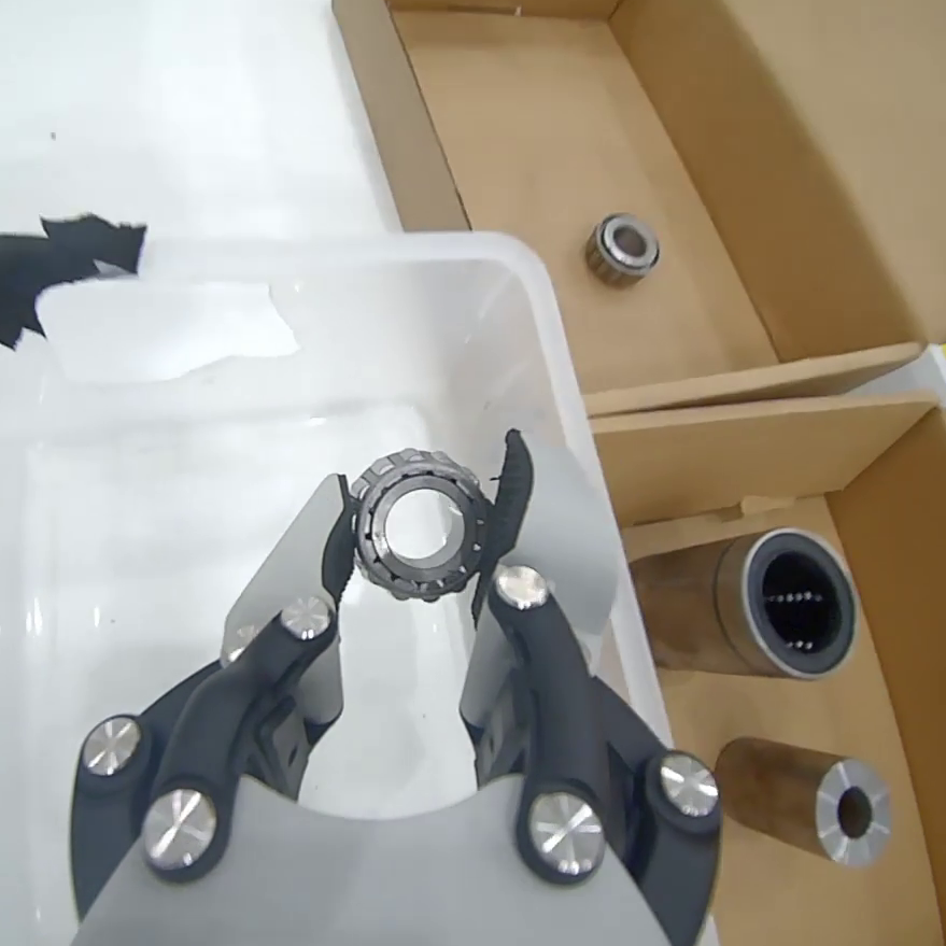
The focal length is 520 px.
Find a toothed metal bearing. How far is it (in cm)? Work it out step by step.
Position in the image: (406, 473)
Edge pixels: (415, 450), (427, 599)
Span in the image = sqrt((427 - 415)**2 + (599 - 450)**2) = 149 px
Real span ~ 3.5 cm
Distance from the camera = focal length * real span / span in the image = 520 * 3.5 / 149 = 12.2 cm
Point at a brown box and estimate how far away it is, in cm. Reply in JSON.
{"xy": [860, 153], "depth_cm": 24.4}
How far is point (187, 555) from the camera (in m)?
0.20
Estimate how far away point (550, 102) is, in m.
0.31
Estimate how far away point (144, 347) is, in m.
0.17
